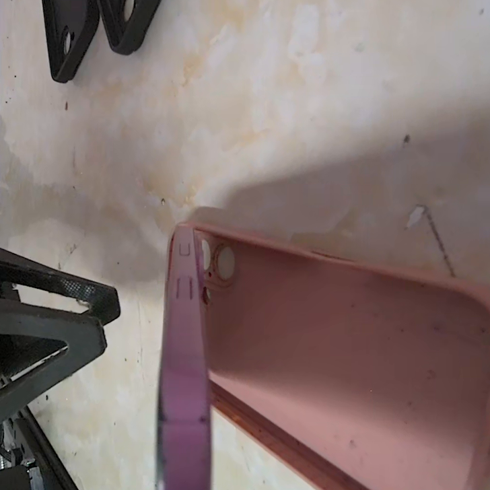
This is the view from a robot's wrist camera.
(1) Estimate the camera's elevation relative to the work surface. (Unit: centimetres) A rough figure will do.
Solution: The lens's height over the work surface is 13 cm.
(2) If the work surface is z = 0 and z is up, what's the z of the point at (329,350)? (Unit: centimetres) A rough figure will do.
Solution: The point at (329,350) is 0 cm above the work surface.
